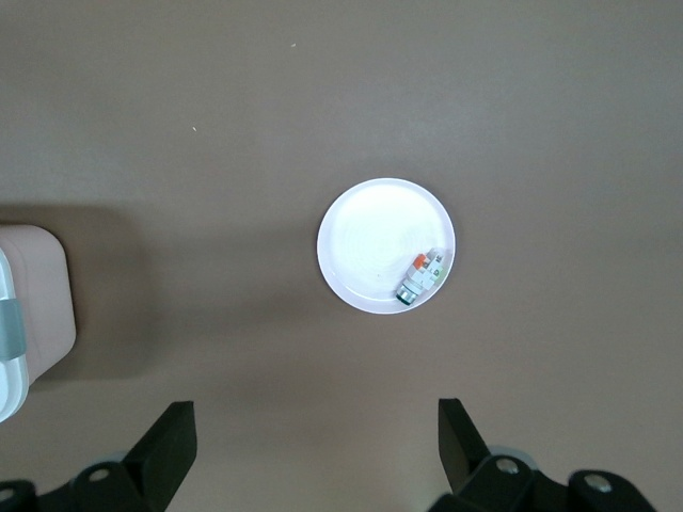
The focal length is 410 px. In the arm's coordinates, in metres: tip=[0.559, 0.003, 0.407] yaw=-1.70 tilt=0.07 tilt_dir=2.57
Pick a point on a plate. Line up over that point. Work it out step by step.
Plate: pixel (385, 221)
Going straight down, the gripper lands at: (342, 246)
Offset right in the image ≈ 0.059 m
Offset up in the image ≈ 0.034 m
Image right, in the arm's axes = (cos(yaw), sin(yaw)) = (cos(-1.70), sin(-1.70)) = (-0.129, -0.992)
Image up, in the arm's axes = (-sin(yaw), cos(yaw)) = (0.992, -0.129)
Move = offset right × image right + offset up × image up = 0.059 × (-0.129, -0.992) + 0.034 × (0.992, -0.129) = (0.026, -0.063) m
Goal = tip + move = (0.559, 0.003) + (0.026, -0.063) = (0.585, -0.060) m
Distance to move = √(0.026² + (-0.063)²) = 0.068 m
Lined up before moving (within 0.02 m)? 0.068 ≥ 0.02, so no
